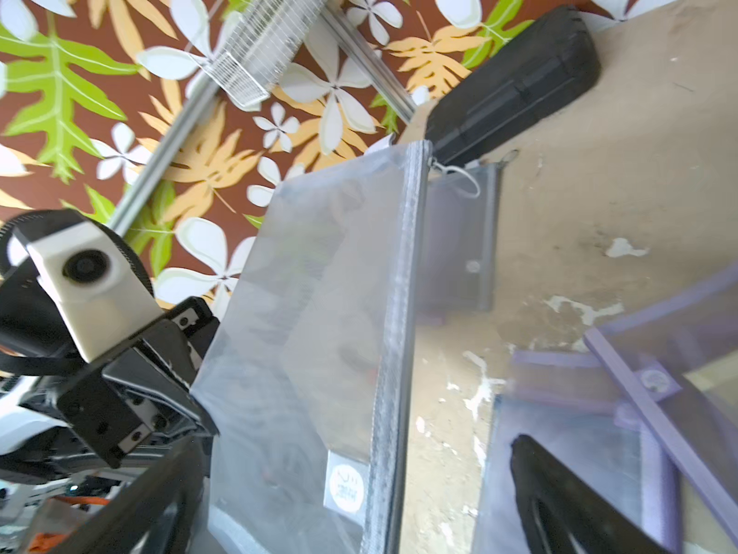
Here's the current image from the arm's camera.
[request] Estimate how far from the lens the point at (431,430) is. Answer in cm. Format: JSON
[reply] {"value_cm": 36.5}
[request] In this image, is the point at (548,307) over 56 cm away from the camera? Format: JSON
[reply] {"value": false}
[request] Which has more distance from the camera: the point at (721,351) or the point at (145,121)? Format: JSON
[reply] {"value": "point at (145,121)"}
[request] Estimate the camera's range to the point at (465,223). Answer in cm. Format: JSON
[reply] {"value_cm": 48.0}
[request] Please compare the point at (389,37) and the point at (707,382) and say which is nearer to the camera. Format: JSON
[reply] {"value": "point at (707,382)"}
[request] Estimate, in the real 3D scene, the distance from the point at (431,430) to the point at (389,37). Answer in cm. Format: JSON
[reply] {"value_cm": 73.7}
